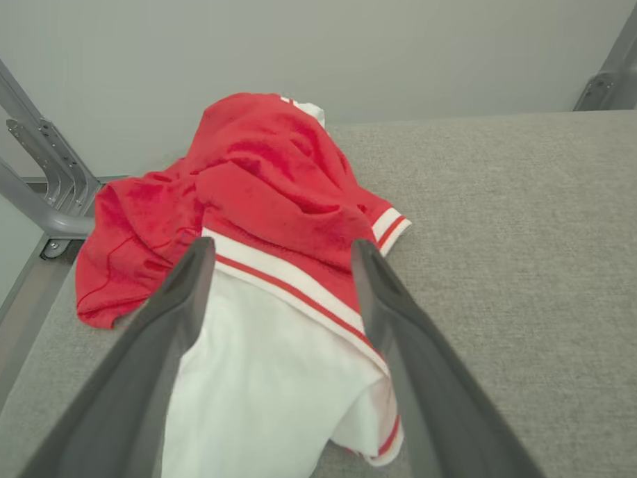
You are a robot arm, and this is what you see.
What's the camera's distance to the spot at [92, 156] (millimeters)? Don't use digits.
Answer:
Six hundred thirty-five millimetres.
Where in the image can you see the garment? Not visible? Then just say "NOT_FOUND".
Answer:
[273, 194]
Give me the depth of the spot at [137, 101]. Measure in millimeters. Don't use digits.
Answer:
Five hundred forty-five millimetres.
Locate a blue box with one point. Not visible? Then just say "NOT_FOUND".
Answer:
NOT_FOUND
